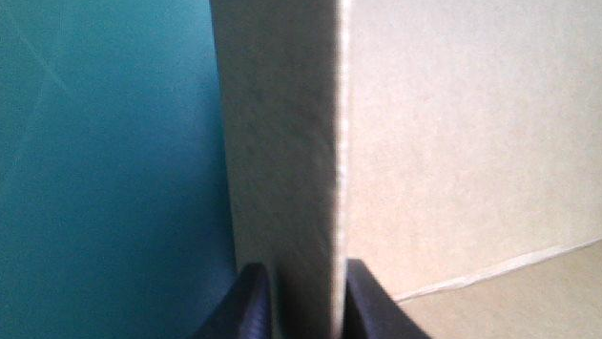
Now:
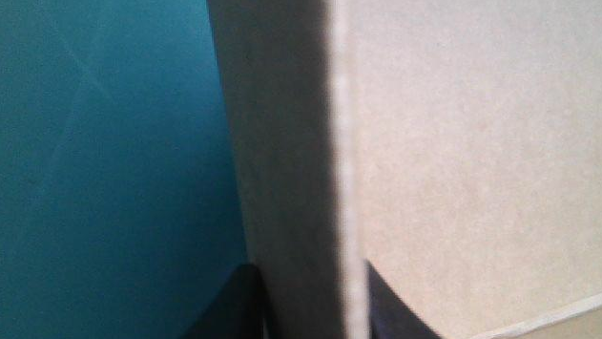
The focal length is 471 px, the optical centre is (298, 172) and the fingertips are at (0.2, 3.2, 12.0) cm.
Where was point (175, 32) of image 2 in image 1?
[147, 30]
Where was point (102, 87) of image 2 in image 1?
[66, 86]
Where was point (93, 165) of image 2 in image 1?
[60, 162]
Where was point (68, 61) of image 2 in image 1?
[29, 61]
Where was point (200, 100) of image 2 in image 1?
[177, 96]
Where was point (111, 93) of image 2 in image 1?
[76, 91]
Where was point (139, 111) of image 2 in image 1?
[107, 108]
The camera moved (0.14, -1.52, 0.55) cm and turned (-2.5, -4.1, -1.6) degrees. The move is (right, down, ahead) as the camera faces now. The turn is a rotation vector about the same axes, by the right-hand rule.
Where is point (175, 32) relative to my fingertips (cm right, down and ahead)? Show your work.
In image 1: (147, 30)
Lens distortion: small
Corrected for the turn = (147, 30) rotated by (2.5, 4.1, 1.6) degrees = (186, 7)
Shift in y = 7 - 32 = -25 px
Pixels from centre = 7 - 172 = -165 px
Depth = (focal length * move down - pixels from centre * move ahead) / shift = (471 * (-1.52) - (-165) * 0.55) / (-25) = (-715.92 - (-90.75)) / (-25) = -625.17 / (-25) = 25.0 cm
Right of the camera = (x - centre x) * depth / focal length = (175 - 298) * 25.0 / 471 = -6.5 cm
Down from the camera = (y - centre y) * depth / focal length = (32 - 172) * 25.0 / 471 = -7.4 cm
Offset = (right, down, depth) - fingertips = (-6.5, -7.4, 25.0) - (0.2, 3.2, 12.0) = (-6.7, -10.6, 13.0) cm
Between the fingers? no
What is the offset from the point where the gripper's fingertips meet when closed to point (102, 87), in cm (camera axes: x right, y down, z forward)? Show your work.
In image 1: (66, 86)
Lens distortion: small
Corrected for the turn = (66, 86) rotated by (2.5, 4.1, 1.6) degrees = (107, 62)
Shift in y = 62 - 87 = -25 px
Pixels from centre = 62 - 172 = -110 px
Depth = (focal length * move down - pixels from centre * move ahead) / shift = (471 * (-1.52) - (-110) * 0.55) / (-25) = (-715.92 - (-60.5)) / (-25) = -655.42 / (-25) = 26.2 cm
Right of the camera = (x - centre x) * depth / focal length = (102 - 298) * 26.2 / 471 = -10.9 cm
Down from the camera = (y - centre y) * depth / focal length = (87 - 172) * 26.2 / 471 = -4.7 cm
Offset = (right, down, depth) - fingertips = (-10.9, -4.7, 26.2) - (0.2, 3.2, 12.0) = (-11.1, -7.9, 14.2) cm
Between the fingers? no
